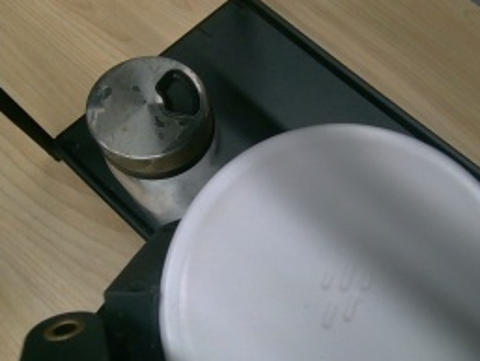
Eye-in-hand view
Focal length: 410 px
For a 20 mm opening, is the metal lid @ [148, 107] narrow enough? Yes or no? no
